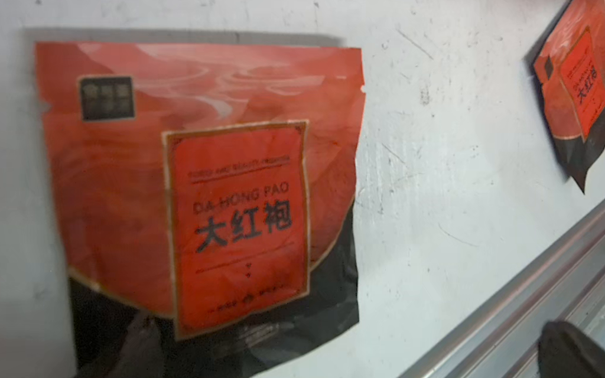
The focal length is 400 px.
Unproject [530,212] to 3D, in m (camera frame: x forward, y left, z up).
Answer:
(0.197, -0.119, -0.011)

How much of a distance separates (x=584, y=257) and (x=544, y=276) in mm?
52

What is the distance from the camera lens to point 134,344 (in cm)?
9.6

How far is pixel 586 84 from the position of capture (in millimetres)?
194

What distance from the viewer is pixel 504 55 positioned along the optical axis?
160 mm

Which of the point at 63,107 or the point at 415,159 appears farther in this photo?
the point at 415,159

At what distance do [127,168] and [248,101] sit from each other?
0.101ft

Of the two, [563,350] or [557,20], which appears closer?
[563,350]

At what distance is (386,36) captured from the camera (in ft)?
0.412

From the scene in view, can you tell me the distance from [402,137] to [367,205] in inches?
1.04

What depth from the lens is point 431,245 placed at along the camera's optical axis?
160 millimetres

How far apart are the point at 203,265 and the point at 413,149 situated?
8.1 cm

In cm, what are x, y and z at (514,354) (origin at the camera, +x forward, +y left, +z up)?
(21.2, -11.2, -8.0)

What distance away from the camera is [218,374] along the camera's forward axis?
11.7cm

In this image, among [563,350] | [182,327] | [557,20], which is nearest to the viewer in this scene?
[563,350]

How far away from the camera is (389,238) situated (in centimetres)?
14.6

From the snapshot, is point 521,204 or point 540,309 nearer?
point 521,204

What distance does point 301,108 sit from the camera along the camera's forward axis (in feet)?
0.358

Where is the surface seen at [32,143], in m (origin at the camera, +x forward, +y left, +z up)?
(0.086, 0.054, 0.009)

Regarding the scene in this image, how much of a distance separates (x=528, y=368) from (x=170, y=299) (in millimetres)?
209

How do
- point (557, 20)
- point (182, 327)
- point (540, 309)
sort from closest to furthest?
point (182, 327) → point (557, 20) → point (540, 309)

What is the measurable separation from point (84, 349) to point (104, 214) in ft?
0.095

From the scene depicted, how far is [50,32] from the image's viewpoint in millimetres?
82
